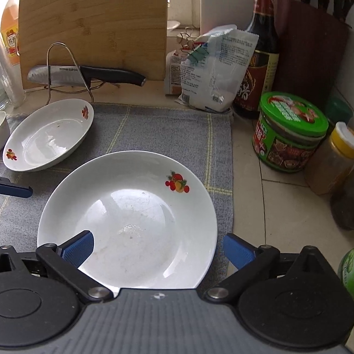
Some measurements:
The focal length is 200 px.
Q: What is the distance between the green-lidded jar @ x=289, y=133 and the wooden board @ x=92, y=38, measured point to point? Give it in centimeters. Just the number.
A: 35.2
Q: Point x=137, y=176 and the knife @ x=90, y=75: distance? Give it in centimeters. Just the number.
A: 22.5
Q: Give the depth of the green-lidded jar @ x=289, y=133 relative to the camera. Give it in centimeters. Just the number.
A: 21.1
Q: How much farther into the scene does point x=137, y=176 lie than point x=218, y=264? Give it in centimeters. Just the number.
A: 4.9
